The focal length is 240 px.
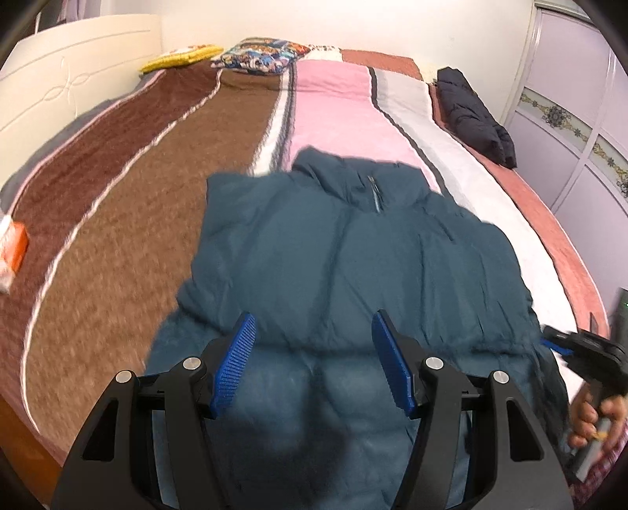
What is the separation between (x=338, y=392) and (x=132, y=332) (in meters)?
0.218

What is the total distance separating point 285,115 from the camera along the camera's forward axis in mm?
613

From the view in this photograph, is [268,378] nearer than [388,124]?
Yes

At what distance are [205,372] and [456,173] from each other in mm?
691

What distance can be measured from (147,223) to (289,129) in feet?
1.319

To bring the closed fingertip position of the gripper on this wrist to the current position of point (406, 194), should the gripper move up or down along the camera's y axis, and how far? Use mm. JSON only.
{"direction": "up", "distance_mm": 140}

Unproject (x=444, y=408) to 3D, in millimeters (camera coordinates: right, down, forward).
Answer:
(38, 43, 51)

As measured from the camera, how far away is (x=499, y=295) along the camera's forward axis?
250 millimetres

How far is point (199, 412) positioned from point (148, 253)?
27.7 centimetres

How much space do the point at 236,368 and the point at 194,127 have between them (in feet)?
2.102

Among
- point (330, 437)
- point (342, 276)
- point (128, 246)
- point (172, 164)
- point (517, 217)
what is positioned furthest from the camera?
point (517, 217)

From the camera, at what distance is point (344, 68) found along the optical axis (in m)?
0.890

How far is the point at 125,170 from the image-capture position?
0.369 meters

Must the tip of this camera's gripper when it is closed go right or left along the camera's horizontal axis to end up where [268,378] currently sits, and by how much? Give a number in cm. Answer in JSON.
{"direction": "left", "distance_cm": 3.3}

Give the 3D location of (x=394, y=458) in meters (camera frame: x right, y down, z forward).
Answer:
(0.066, 0.161, 0.136)

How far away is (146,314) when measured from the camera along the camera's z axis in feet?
0.708

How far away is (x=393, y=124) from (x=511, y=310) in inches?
28.37

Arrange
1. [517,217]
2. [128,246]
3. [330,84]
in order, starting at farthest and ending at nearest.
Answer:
[330,84] > [517,217] > [128,246]

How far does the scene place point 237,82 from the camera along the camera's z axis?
829 mm

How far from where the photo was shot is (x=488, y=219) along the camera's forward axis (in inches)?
16.92

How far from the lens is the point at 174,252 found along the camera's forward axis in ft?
0.886

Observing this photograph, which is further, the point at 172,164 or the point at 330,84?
the point at 330,84

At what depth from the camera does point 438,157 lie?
1.924 ft

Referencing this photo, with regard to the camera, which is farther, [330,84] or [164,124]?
[330,84]

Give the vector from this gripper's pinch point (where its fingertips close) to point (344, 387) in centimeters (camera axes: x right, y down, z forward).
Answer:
(2.6, 6.8, 4.2)

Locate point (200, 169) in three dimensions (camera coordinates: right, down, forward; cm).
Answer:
(-19.9, -15.8, 38.6)

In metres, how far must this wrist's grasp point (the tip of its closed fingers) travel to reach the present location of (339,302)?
0.084
